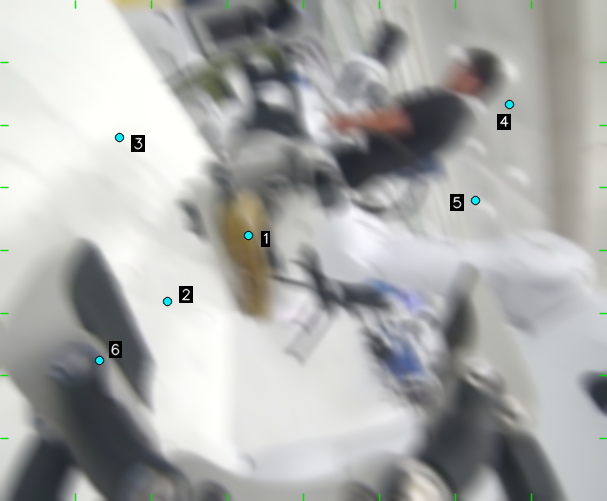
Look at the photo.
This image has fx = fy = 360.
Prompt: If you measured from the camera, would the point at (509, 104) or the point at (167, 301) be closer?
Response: the point at (167, 301)

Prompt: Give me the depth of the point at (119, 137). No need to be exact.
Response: around 391 mm

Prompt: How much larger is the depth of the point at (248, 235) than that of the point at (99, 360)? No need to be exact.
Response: around 55 mm

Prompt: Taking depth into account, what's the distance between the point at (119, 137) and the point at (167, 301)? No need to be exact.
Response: around 195 mm

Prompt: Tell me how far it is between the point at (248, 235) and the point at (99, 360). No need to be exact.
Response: around 66 mm

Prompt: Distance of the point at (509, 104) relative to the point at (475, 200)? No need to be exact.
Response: around 1510 mm

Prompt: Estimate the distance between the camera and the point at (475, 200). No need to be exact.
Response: around 5576 mm

